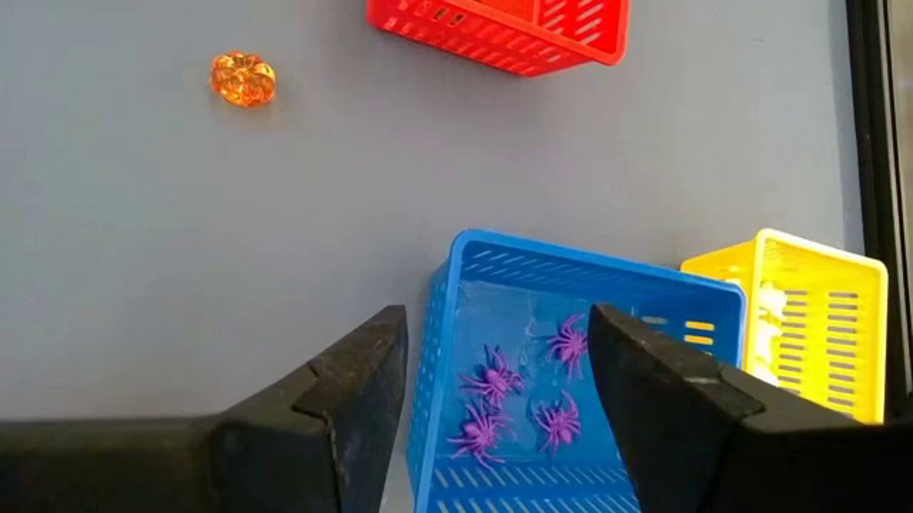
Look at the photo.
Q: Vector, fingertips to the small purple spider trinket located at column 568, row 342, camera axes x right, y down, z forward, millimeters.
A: (51, 27, 133)
